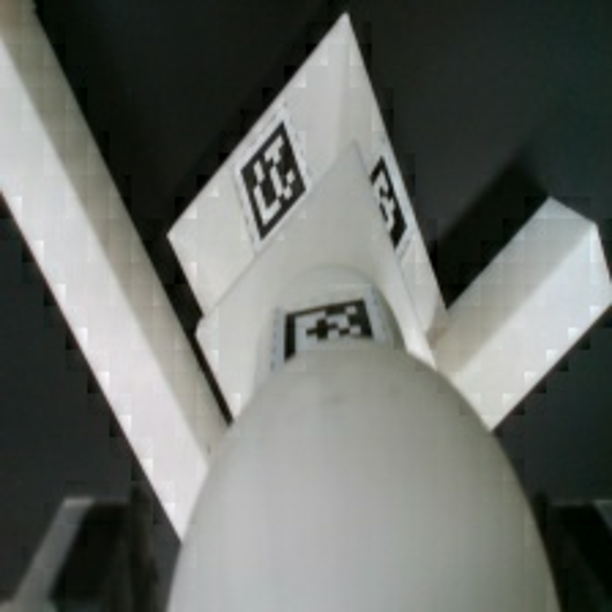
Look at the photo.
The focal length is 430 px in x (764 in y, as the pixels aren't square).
How far is point <222, 176> to point <12, 241>?
a. 3 centimetres
b. 9 centimetres
c. 5 centimetres
d. 16 centimetres
Answer: b
Depth reading at point <28, 86>?
a. 14 centimetres
b. 29 centimetres
Answer: a
Depth of point <12, 241> from the viewer?
a. 53 centimetres
b. 18 centimetres
c. 92 centimetres
d. 31 centimetres
Answer: b
In this picture, how far from the camera is point <58, 211>?
a. 14 centimetres
b. 23 centimetres
Answer: a
